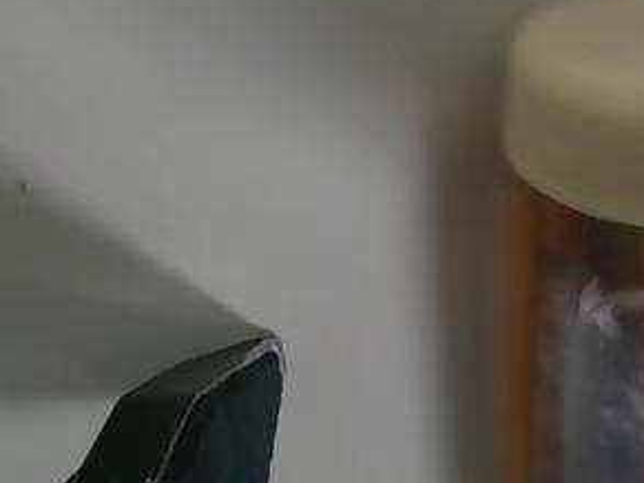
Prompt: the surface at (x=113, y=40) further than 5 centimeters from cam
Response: yes

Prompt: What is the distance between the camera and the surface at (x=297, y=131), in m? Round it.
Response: Estimated at 0.09 meters.

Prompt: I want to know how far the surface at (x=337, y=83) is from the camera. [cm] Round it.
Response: Its depth is about 9 centimeters.

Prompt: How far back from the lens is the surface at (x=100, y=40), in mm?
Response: I'd say 83 millimeters.

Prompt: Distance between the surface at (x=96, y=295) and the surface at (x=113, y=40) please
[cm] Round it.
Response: Best guess: 3 centimeters.

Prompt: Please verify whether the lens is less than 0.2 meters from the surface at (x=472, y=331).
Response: yes

